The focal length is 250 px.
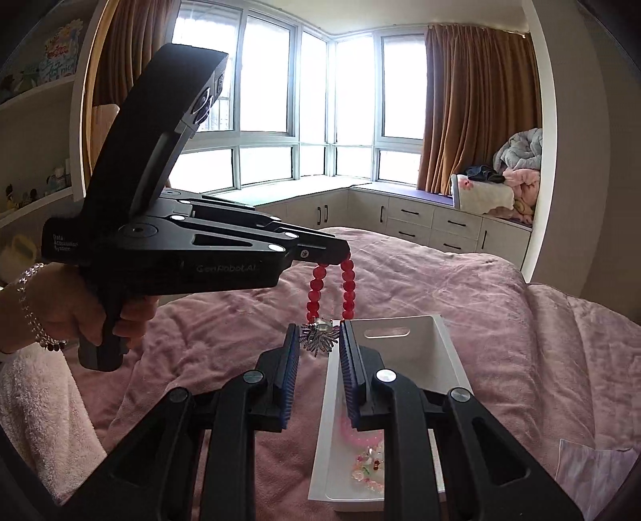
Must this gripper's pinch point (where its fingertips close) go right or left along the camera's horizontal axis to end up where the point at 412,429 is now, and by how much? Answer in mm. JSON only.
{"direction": "right", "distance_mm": 23}

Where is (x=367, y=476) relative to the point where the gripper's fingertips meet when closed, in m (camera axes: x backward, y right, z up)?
(-0.097, 0.059, -0.233)

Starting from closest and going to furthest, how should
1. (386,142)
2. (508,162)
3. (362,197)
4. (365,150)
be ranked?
(508,162)
(362,197)
(386,142)
(365,150)

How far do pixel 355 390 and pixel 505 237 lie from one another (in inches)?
68.32

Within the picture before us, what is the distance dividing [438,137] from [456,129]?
0.612 feet

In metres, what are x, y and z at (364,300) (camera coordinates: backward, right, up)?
(-0.580, 0.106, -0.081)

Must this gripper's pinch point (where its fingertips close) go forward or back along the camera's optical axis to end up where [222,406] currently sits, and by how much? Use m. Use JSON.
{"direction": "back", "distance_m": 0.071}

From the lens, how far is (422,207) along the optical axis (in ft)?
5.29

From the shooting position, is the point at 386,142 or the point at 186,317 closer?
the point at 186,317

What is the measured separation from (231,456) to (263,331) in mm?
473

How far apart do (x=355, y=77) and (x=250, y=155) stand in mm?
1465

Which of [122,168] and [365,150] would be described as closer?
[122,168]

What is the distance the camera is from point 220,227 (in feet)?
0.37

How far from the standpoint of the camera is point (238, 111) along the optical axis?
1538mm

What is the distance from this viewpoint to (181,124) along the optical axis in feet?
0.24

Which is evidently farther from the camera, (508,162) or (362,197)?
(362,197)

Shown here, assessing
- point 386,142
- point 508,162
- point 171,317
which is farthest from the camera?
point 386,142

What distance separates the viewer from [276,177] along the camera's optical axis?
2.16 meters

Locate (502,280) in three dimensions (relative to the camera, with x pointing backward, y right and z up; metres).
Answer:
(-0.547, 0.505, -0.039)

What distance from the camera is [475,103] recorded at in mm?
1366

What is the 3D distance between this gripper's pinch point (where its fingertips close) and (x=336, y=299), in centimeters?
46.8

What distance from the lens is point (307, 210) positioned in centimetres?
159.6

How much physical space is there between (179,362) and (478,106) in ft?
7.83

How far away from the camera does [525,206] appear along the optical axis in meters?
1.18

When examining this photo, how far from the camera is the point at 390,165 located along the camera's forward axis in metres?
2.25

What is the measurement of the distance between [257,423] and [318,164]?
2.76 meters

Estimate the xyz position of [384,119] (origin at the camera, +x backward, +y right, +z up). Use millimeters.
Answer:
(-2067, 640, 1459)
